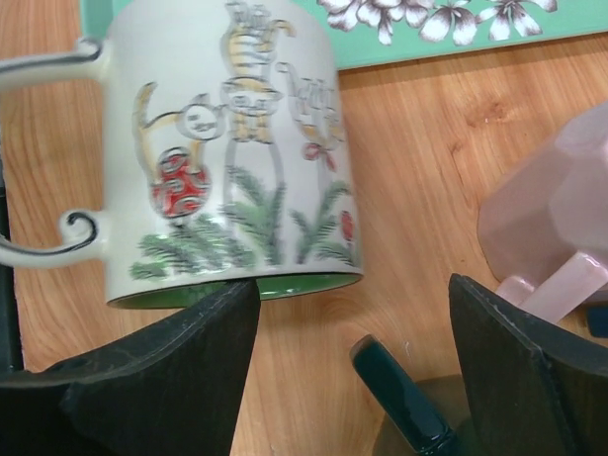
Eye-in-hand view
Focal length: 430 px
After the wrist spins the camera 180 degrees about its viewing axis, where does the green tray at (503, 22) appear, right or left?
left
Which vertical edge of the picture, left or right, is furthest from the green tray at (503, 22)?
left
